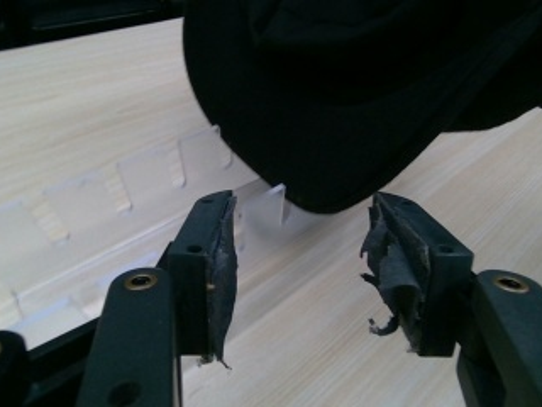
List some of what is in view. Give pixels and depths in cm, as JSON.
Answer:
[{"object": "black cloth", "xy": [353, 83], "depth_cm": 17.1}]

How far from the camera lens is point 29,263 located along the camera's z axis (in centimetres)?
20.8

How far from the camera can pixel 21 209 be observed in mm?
183

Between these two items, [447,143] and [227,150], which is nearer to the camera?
[227,150]

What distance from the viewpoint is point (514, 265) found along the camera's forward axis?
0.274 meters

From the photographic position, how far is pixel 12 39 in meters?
0.971

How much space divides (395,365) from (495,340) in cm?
17.4

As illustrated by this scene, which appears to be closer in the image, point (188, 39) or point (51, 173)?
point (188, 39)

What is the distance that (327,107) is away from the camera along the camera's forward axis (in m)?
0.183

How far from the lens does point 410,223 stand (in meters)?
0.088

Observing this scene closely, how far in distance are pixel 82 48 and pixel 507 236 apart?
47.6 cm

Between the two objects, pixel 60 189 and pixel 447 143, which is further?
pixel 447 143

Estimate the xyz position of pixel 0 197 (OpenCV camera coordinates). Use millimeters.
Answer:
(-196, -4, 265)

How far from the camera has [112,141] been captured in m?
0.320

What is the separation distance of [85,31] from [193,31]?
891 millimetres

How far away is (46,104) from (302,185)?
0.284 metres

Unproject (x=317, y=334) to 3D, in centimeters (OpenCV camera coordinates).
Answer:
(2.8, 7.9, 22.2)

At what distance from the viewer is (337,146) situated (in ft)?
0.591
